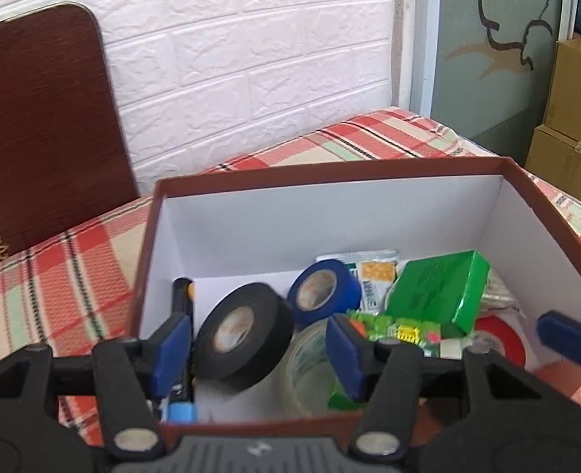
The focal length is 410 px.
* **the spot at pixel 43,361 distance from viewpoint:** 79 millimeters.
* **measured distance the blue tape roll seen at 323,293 to the green carton seen at 441,293:** 85 millimeters.
* **the spot at pixel 163,34 to the brown box seen at 378,172 dist:** 278 millimeters.
* **the black tape roll seen at 243,343 depth from viewpoint:** 242 millimeters.
* **the green carton seen at 441,293 depth from viewpoint:** 246 millimeters.
